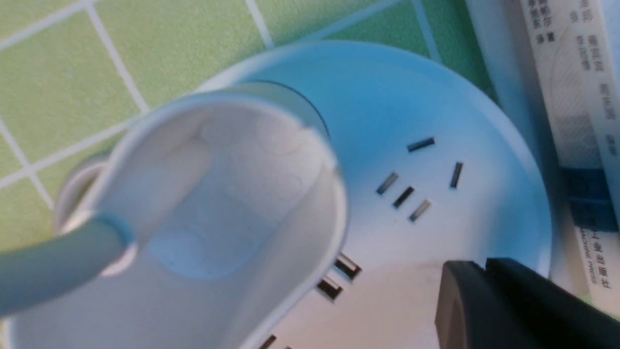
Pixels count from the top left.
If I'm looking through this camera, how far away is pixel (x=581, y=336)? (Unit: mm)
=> The distance between the lens and pixel (x=581, y=336) is 85 mm.
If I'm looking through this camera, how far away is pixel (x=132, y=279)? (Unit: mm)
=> The distance between the lens and pixel (x=132, y=279) is 120 mm.
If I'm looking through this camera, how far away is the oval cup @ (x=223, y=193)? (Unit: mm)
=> The distance between the lens and the oval cup @ (x=223, y=193) is 131 mm.
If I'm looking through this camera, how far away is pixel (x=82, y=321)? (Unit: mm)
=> The distance between the lens and pixel (x=82, y=321) is 94 mm.
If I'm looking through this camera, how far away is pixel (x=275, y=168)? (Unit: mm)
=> The distance between the lens and pixel (x=275, y=168) is 129 mm.
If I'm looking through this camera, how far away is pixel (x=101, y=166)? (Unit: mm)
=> The distance between the lens and pixel (x=101, y=166) is 144 mm.
